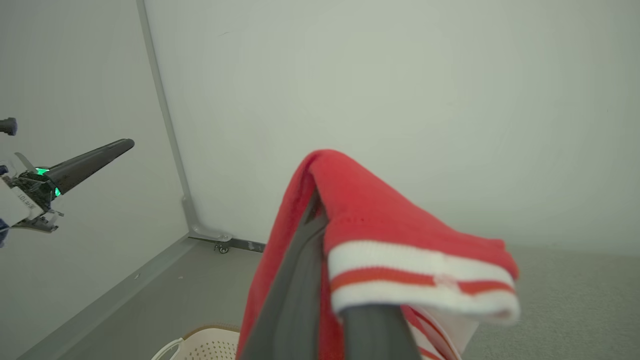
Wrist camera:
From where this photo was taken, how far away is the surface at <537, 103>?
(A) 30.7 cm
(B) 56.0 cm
B
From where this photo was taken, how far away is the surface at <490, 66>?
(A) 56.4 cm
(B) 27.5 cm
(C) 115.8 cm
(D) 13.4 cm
A
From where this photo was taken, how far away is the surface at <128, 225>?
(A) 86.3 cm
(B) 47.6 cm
A
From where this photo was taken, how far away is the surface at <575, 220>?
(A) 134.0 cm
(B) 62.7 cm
B
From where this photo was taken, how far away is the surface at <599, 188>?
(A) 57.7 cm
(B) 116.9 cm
A
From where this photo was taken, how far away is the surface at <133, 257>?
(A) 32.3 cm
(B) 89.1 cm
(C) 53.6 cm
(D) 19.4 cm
B
